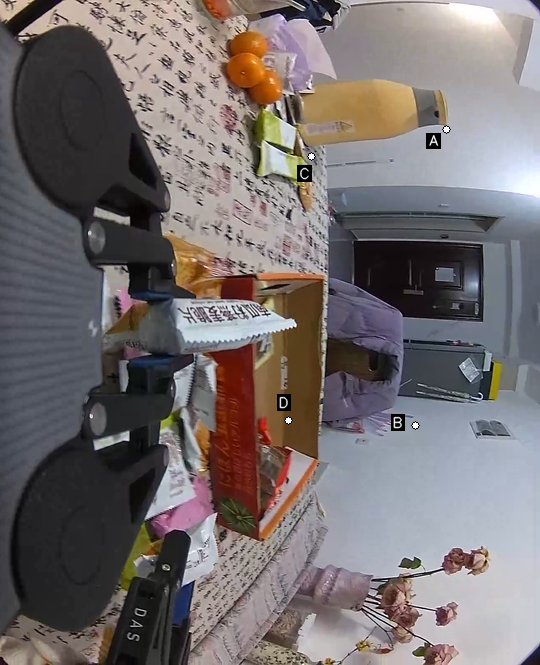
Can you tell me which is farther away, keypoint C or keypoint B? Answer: Keypoint B
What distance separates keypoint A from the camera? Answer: 2.03 m
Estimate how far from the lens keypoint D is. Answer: 0.54 m
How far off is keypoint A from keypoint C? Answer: 2.54 m
